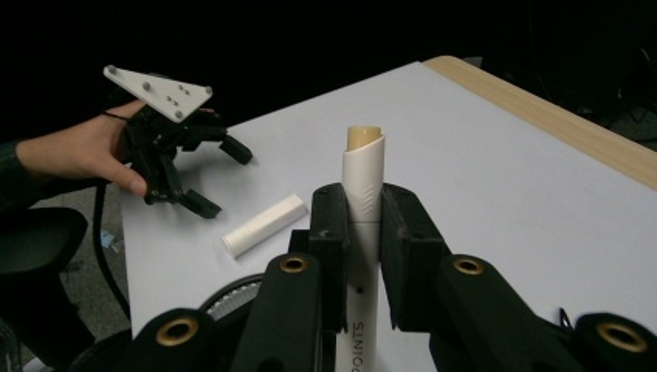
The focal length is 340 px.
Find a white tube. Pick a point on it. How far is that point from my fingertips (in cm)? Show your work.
Where the fingertips would meet: pixel (354, 205), depth ≈ 11.2 cm
White tube: pixel (288, 211), depth ≈ 34.4 cm
Forward = object depth − fingertip depth = 34.4 − 11.2 = 23.2 cm
Right of the fingertips ≈ -4.9 cm
Down from the fingertips ≈ 2.0 cm
Distance = √(forward² + right² + down²) = √(23.2² + (-4.9)² + 2.0²) = 23.8 cm
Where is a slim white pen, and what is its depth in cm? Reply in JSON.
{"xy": [366, 140], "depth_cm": 9.2}
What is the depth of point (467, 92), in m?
0.50
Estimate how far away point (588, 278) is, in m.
0.28
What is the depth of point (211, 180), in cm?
41.7
